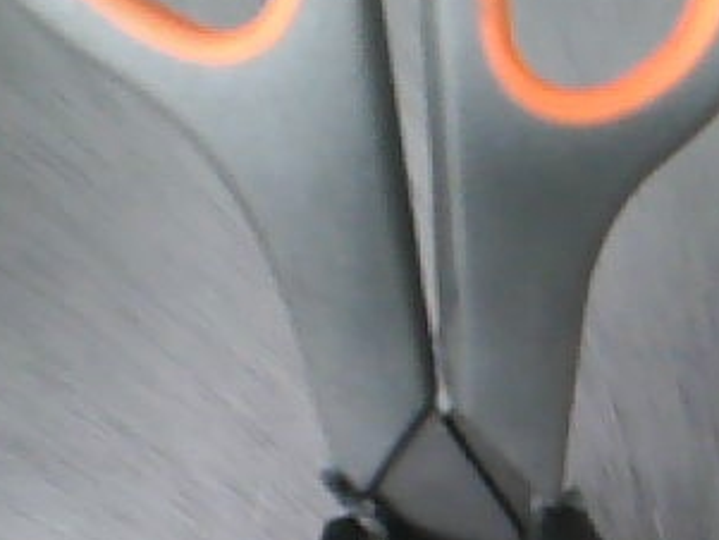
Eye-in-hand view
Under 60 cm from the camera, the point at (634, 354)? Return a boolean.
true
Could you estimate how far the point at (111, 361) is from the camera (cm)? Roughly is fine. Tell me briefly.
Approximately 31 cm.
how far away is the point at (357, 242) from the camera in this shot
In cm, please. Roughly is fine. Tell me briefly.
It's about 11 cm away.
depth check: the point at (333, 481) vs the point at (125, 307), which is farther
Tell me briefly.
The farther one is the point at (125, 307).
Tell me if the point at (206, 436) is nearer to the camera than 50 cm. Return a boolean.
true
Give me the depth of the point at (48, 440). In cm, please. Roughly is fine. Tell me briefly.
Looks like 30 cm.
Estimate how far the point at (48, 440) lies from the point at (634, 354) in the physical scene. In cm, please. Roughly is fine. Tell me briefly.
About 15 cm, straight-line.
